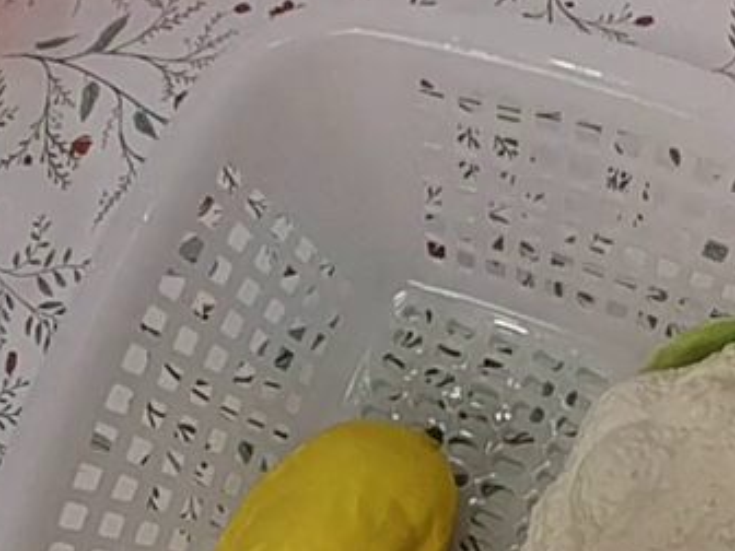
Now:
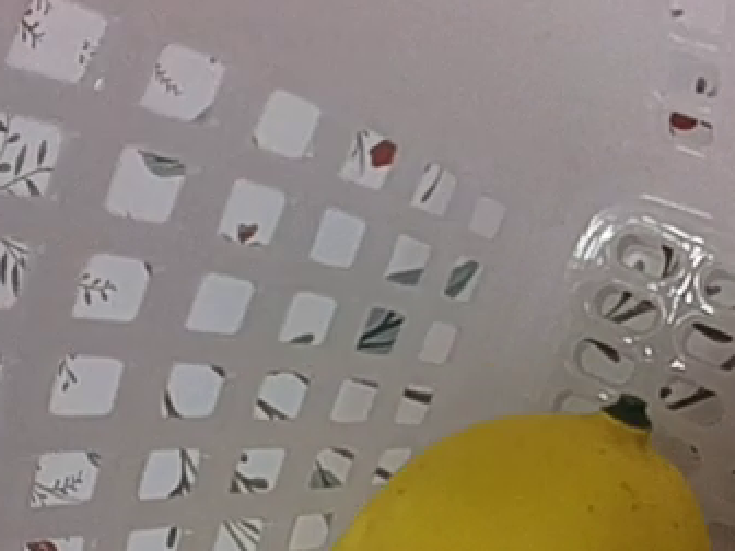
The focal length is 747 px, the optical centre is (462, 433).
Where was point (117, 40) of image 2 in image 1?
[245, 182]
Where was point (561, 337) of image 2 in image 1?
[376, 356]
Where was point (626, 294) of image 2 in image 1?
[408, 334]
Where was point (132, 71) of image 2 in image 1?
[245, 194]
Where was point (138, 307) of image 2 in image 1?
[226, 280]
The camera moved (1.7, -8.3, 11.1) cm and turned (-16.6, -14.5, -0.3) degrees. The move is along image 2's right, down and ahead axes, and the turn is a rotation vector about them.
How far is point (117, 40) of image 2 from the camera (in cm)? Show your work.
In image 1: (245, 182)
Lens distortion: too large to triangulate
Depth by eye ≈ 5.2 cm
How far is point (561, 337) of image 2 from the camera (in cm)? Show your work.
In image 1: (376, 356)
Lens distortion: small
Corrected for the turn = (376, 356) rotated by (16.6, 14.5, 0.3) degrees = (569, 122)
Shift in y = 122 - 337 = -215 px
Pixels from centre = 122 - 433 = -311 px
Depth = (focal length × move down - pixels from centre × move ahead) / shift = (747 × (-8.3) - (-311) × 11.1) / (-215) = (-6200.1 - (-3452.1)) / (-215) = -2748 / (-215) = 12.8 cm
